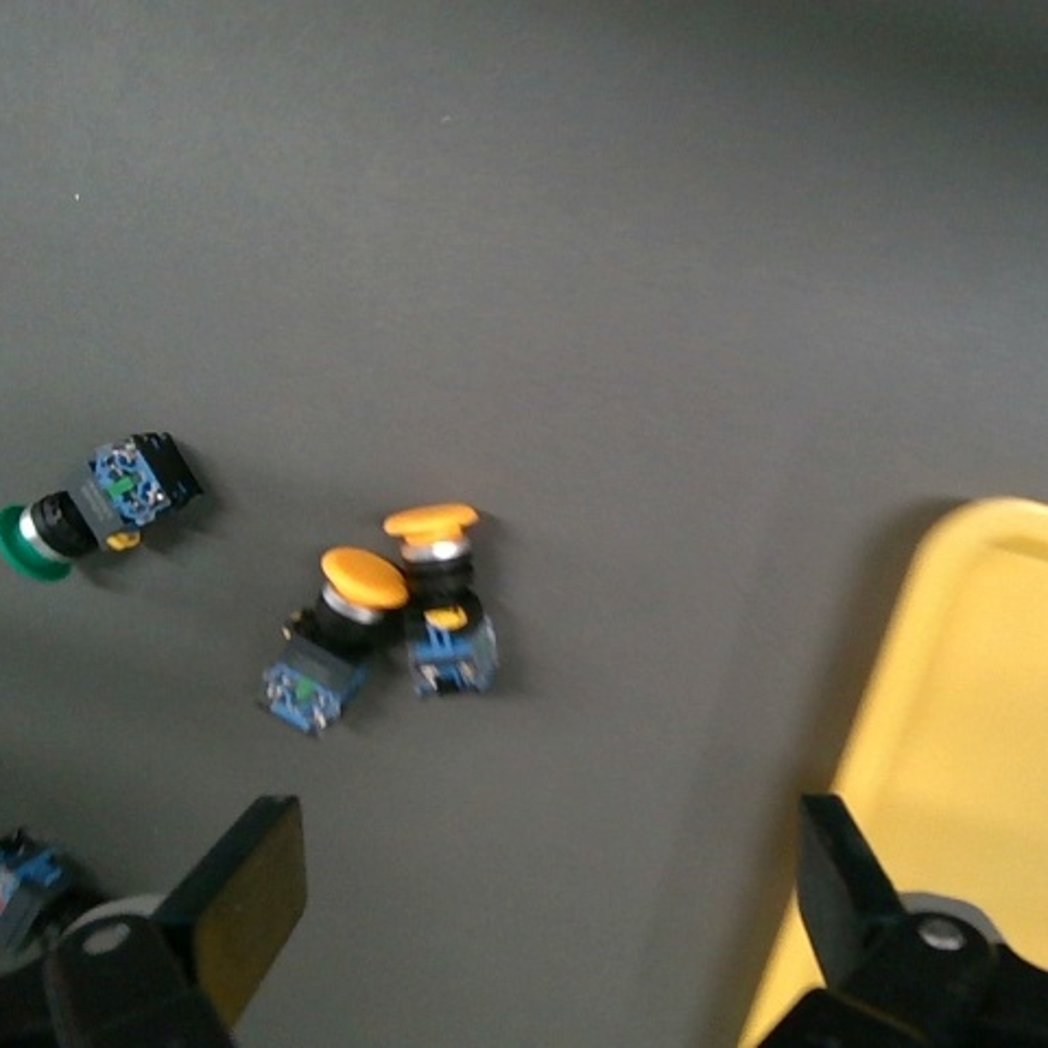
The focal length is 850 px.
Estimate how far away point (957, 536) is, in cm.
33.3
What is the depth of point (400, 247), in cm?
36.0
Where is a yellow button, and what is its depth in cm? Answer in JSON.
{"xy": [361, 577], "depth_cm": 35.8}
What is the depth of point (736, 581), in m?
0.376
